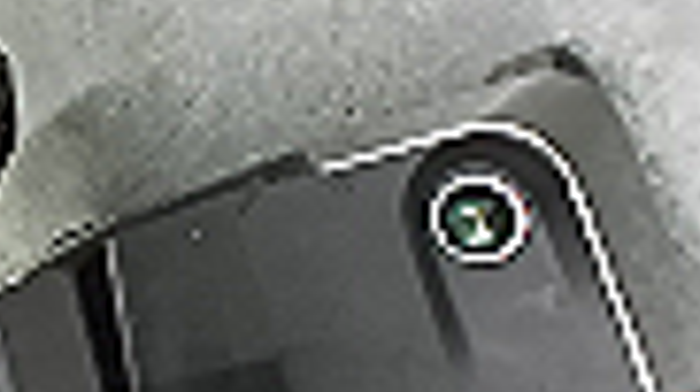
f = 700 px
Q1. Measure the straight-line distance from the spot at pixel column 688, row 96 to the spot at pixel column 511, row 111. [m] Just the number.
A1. 0.270

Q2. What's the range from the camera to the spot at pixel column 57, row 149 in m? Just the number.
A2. 0.920

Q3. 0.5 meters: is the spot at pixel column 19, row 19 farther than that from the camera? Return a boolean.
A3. true

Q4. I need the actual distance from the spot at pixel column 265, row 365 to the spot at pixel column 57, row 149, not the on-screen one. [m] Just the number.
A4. 0.544

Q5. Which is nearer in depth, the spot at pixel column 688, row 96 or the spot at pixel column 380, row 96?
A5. spot at pixel column 688, row 96

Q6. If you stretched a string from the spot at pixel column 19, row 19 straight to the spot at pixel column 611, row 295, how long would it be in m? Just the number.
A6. 0.830

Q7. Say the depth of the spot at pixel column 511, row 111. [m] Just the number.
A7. 0.421

